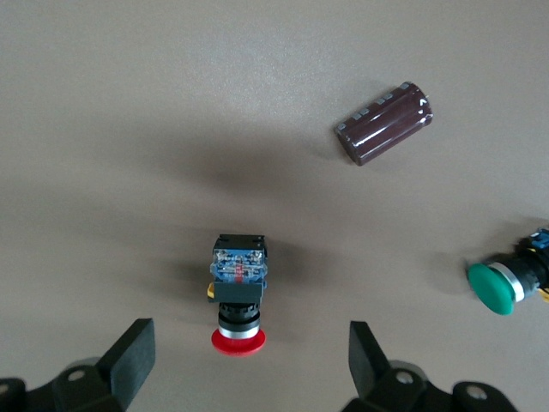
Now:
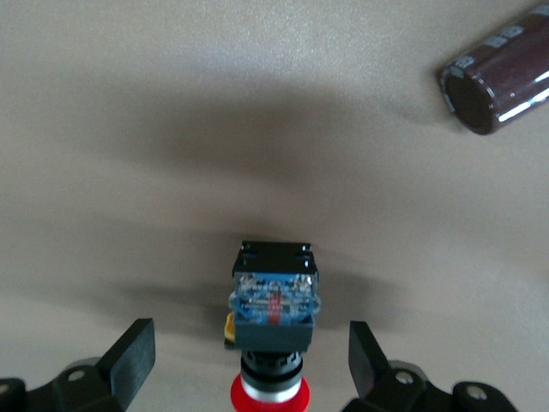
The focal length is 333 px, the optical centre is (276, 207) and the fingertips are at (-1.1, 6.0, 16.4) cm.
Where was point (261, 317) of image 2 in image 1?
[230, 278]
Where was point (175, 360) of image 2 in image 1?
[171, 320]
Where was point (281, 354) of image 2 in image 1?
[244, 305]
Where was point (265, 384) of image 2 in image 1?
[233, 326]
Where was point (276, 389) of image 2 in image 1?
[241, 329]
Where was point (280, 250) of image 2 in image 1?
[243, 237]
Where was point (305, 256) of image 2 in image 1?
[259, 242]
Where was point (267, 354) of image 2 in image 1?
[234, 304]
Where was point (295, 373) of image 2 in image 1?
[254, 319]
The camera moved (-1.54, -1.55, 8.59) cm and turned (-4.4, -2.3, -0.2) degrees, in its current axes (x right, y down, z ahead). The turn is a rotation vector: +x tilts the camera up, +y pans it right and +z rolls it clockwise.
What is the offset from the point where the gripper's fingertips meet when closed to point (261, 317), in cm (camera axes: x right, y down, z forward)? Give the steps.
Match in image 1: (230, 278)
Lens distortion: small
Corrected for the turn = (230, 278) rotated by (4.4, 2.3, 0.2) degrees = (244, 251)
Shift in y = 251 - 317 = -66 px
Pixels from centre = 251 - 207 = 44 px
Depth = (focal length * move down - pixels from centre * move ahead) / shift = (333 * (-1.55) - 44 * 8.59) / (-66) = (-516.15 - 377.96) / (-66) = -894.11 / (-66) = 13.5 cm
Right of the camera = (x - centre x) * depth / focal length = (261 - 276) * 13.5 / 333 = -0.6 cm
Down from the camera = (y - centre y) * depth / focal length = (317 - 207) * 13.5 / 333 = 4.5 cm
From the fingertips = (right, down, depth) - fingertips = (-0.6, 4.5, 13.5) - (-1.1, 6.0, 16.4) = (0.5, -1.5, -2.9) cm
Between the fingers? no
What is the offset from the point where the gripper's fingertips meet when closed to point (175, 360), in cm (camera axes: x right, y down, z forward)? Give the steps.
Match in image 1: (171, 320)
Lens distortion: small
Corrected for the turn = (171, 320) rotated by (4.4, 2.3, 0.2) degrees = (187, 291)
Shift in y = 291 - 360 = -69 px
Pixels from centre = 291 - 207 = 84 px
Depth = (focal length * move down - pixels from centre * move ahead) / shift = (333 * (-1.55) - 84 * 8.59) / (-69) = (-516.15 - 721.56) / (-69) = -1237.71 / (-69) = 17.9 cm
Right of the camera = (x - centre x) * depth / focal length = (175 - 276) * 17.9 / 333 = -5.4 cm
Down from the camera = (y - centre y) * depth / focal length = (360 - 207) * 17.9 / 333 = 8.2 cm
From the fingertips = (right, down, depth) - fingertips = (-5.4, 8.2, 17.9) - (-1.1, 6.0, 16.4) = (-4.3, 2.2, 1.5) cm
Between the fingers? no
